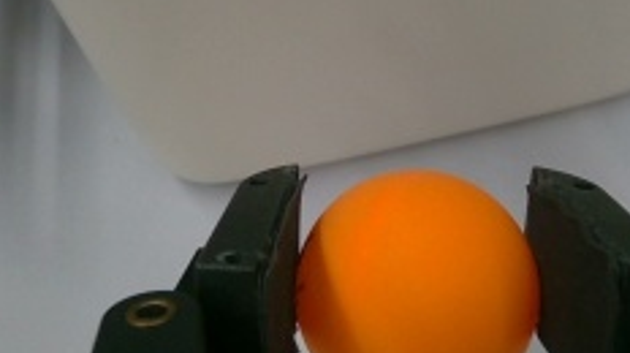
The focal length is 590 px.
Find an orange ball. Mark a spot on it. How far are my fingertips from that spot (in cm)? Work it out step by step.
Where the fingertips would meet: at (401, 202), depth ≈ 11.2 cm
Orange ball: at (414, 291), depth ≈ 8.2 cm
Forward = object depth - fingertip depth = 8.2 - 11.2 = -3.0 cm
Right of the fingertips ≈ -0.1 cm
Down from the fingertips ≈ 1.1 cm
Distance = sqrt(forward^2 + right^2 + down^2) = sqrt((-3.0)^2 + (-0.1)^2 + 1.1^2) = 3.2 cm
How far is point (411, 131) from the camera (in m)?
0.25
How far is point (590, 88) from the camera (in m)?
0.26
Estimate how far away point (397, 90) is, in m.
0.22
